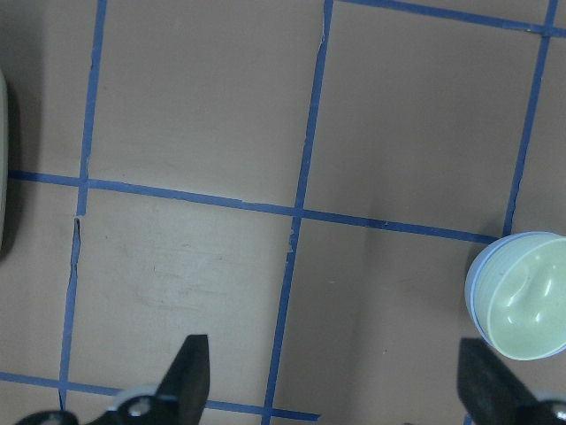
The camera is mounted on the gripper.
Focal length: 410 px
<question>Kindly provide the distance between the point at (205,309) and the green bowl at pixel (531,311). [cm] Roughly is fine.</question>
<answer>approx 37 cm</answer>
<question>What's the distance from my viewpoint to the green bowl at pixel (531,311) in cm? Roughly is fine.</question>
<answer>Depth: 46 cm.</answer>
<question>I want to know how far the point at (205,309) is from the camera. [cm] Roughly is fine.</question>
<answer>That's 48 cm.</answer>
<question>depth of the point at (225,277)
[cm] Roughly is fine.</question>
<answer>Roughly 48 cm.</answer>
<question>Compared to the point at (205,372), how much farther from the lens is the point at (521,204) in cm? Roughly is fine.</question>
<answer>Around 32 cm deeper.</answer>
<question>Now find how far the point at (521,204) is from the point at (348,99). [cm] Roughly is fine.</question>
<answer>Around 23 cm.</answer>
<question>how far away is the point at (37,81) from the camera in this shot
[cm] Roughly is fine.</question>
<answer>Looks like 45 cm.</answer>
